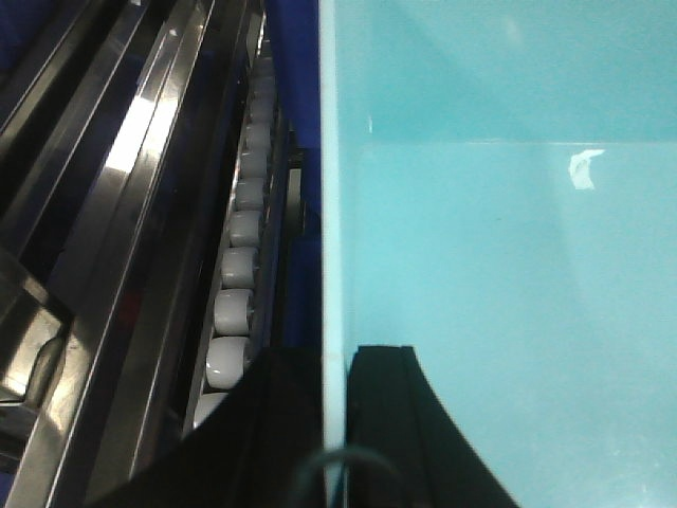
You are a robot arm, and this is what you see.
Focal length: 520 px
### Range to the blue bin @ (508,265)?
About 0.206m

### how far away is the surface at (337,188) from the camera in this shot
About 0.116m

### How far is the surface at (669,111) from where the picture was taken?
About 0.219m

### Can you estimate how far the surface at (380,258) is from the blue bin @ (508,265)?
About 0.050m

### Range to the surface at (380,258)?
About 0.210m

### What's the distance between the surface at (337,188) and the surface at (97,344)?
About 0.266m

